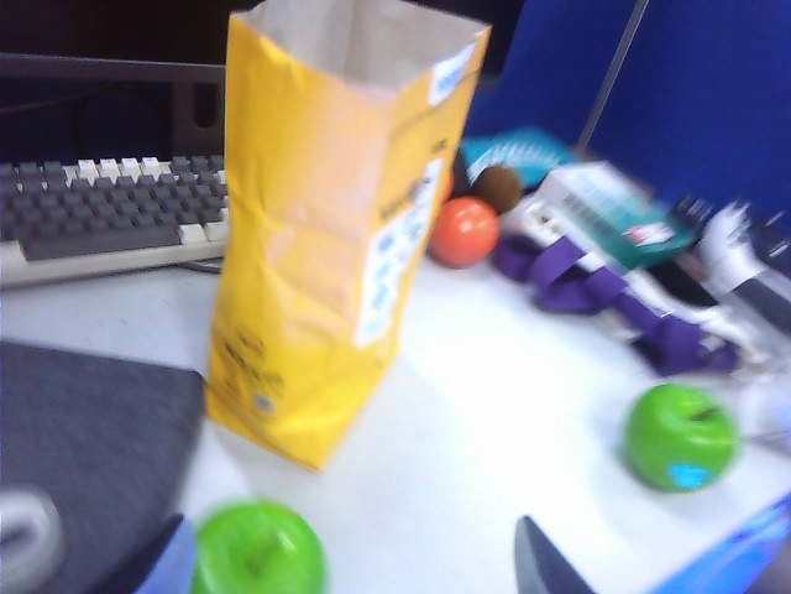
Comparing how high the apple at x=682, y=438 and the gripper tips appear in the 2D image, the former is higher.
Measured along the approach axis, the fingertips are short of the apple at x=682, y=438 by 0.25 metres.
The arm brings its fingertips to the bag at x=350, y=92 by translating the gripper 0.01 metres to the left, 0.04 metres up and 0.17 metres forward.
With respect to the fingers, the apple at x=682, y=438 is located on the right.
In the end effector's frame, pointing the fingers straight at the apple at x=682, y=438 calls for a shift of 0.21 metres to the right and 0.21 metres down.
